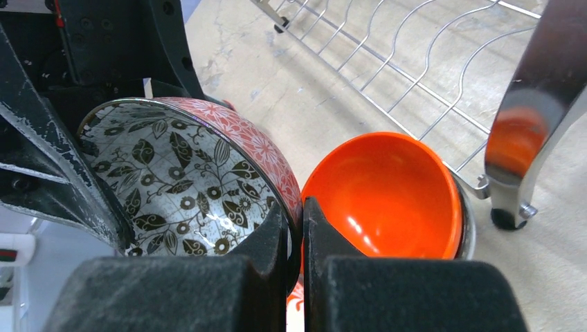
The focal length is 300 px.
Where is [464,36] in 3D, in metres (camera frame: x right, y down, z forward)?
(0.158, -0.129, 0.284)

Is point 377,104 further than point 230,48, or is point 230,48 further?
point 230,48

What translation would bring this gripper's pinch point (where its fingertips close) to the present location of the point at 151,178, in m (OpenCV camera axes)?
(-0.076, -0.011, 0.007)

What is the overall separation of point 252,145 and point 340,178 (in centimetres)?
12.7

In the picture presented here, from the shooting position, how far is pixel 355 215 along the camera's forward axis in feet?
0.741

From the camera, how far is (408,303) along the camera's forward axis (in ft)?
0.102

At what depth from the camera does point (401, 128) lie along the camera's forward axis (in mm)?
290

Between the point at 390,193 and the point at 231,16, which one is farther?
the point at 231,16

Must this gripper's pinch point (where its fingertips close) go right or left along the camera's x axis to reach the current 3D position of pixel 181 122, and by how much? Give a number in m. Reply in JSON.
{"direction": "left", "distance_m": 0.054}

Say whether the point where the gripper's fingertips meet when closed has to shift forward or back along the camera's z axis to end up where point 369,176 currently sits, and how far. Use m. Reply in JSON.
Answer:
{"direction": "forward", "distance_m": 0.072}

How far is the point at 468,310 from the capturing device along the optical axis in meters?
0.031

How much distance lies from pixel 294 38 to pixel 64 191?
0.357 metres

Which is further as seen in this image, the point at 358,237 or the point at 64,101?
the point at 358,237

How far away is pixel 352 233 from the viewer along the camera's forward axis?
22.2 centimetres

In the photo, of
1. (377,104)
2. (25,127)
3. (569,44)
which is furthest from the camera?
(377,104)

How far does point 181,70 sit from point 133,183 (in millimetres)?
73

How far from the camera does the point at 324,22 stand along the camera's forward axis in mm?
398

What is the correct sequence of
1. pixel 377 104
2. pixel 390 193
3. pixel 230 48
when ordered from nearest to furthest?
1. pixel 390 193
2. pixel 377 104
3. pixel 230 48

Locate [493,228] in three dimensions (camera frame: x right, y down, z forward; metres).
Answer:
(0.149, 0.044, 0.229)

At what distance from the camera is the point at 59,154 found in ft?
0.419

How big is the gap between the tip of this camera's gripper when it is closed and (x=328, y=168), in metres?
0.081

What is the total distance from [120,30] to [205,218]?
0.113m

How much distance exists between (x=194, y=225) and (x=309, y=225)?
0.281ft

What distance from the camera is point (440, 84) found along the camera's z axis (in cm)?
28.4

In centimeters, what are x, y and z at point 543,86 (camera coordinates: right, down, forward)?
(7.3, -2.5, 8.9)

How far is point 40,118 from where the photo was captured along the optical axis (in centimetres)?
12.3

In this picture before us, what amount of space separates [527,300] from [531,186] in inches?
4.80
